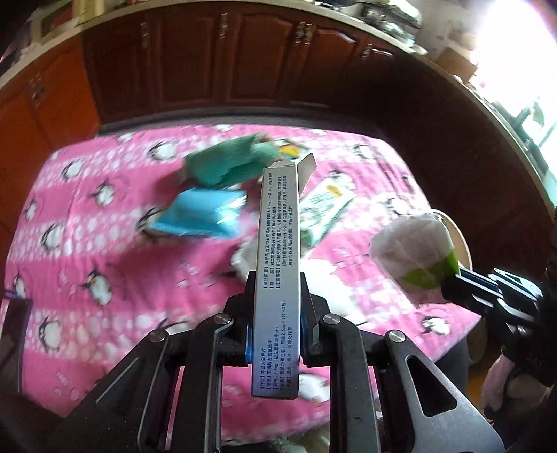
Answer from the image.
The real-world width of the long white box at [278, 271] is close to 0.018 m.
